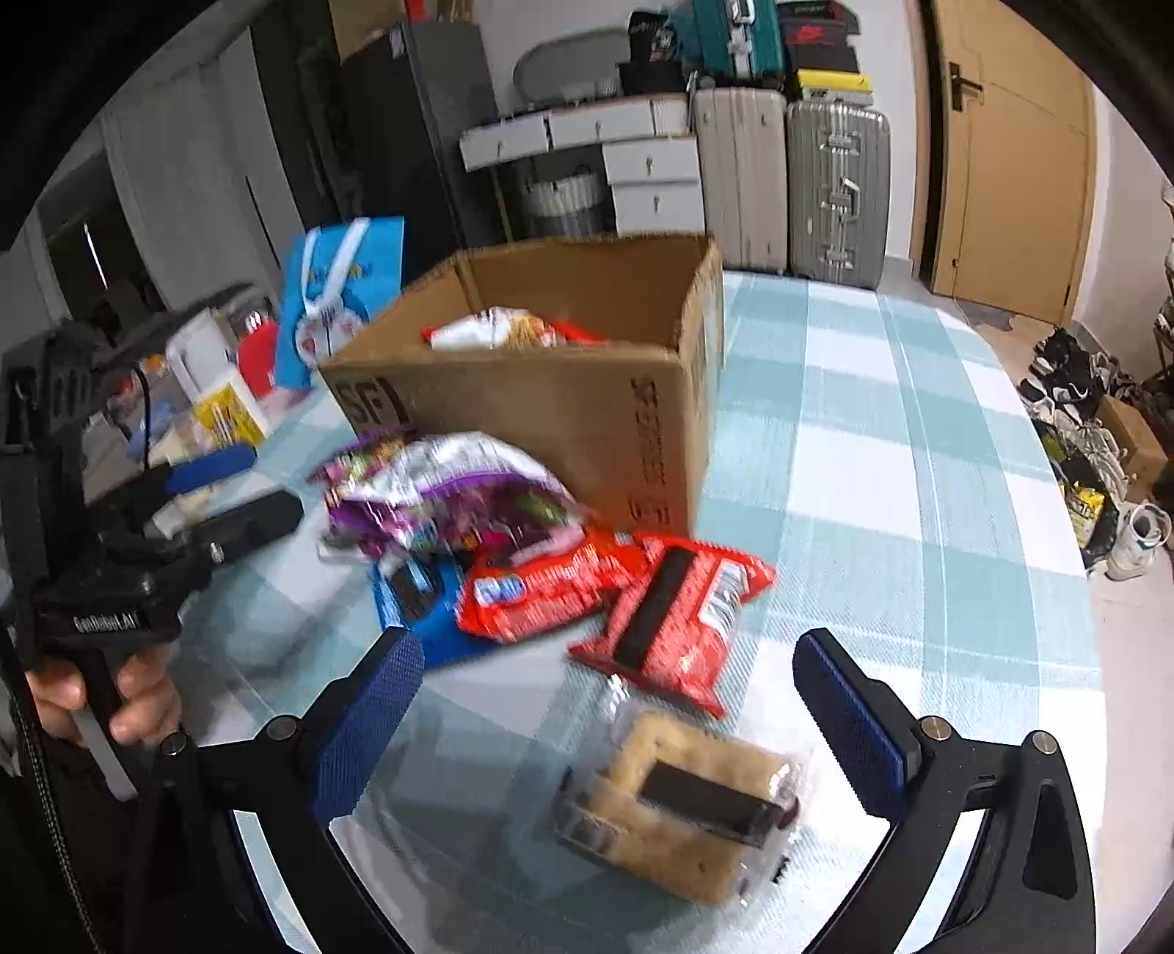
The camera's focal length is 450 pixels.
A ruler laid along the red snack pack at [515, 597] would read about 3.5 inches.
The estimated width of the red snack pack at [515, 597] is 1.4 inches.
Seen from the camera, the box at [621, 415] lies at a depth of 7.3 inches.
